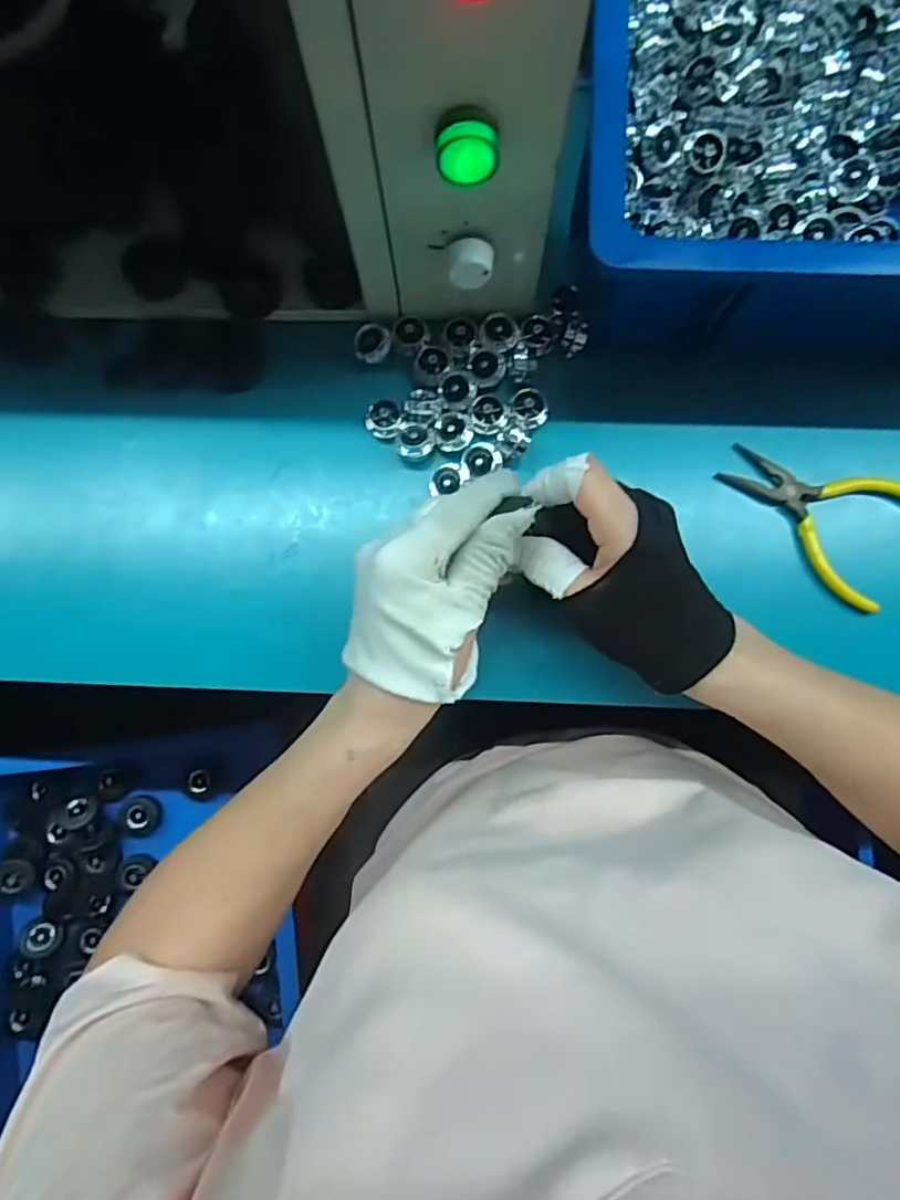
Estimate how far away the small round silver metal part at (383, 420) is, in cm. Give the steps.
Endpoints: (383, 400), (384, 441)
True span ~ 2.6 cm
Apparent span = sqrt((384 - 383)**2 + (441 - 400)**2) = 41 px
Focal length ~ 630 px
Depth = focal length * true span / apparent span = 630 * 2.6 / 41 = 40.0 cm
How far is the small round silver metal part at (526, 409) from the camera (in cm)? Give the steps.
Endpoints: (518, 390), (540, 427)
True span ~ 2.7 cm
Apparent span = sqrt((540 - 518)**2 + (427 - 390)**2) = 43 px
Depth = focal length * true span / apparent span = 630 * 2.7 / 43 = 39.6 cm
